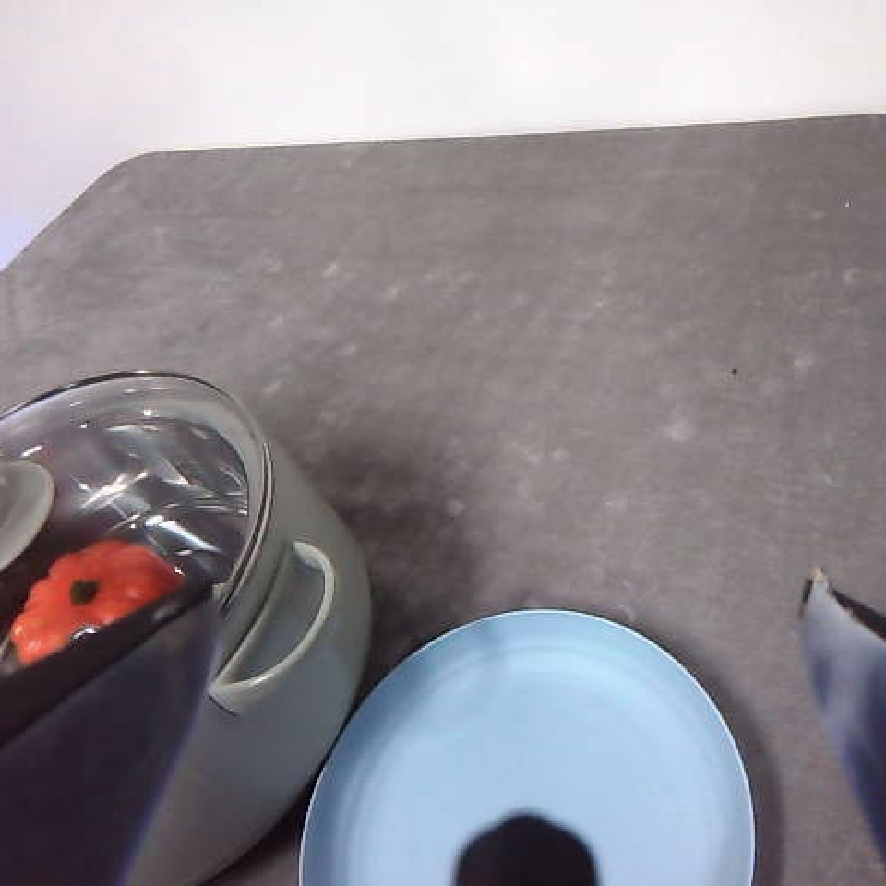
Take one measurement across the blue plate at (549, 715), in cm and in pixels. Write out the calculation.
Physical size ≈ 18.9 cm
Opposite edges: (336, 748), (735, 748)
Size in pixels = 735 - 336 = 399 px
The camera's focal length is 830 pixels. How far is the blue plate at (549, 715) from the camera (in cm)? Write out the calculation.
Depth = focal length · physical size / size in pixels = 830 · 18.9 / 399 = 39.3 cm
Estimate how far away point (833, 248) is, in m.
0.574
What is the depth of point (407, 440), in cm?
56.6
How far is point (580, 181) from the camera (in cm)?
71.1
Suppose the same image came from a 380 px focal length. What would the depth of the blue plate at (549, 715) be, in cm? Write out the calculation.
Depth = focal length · physical size / size in pixels = 380 · 18.9 / 399 = 18.0 cm
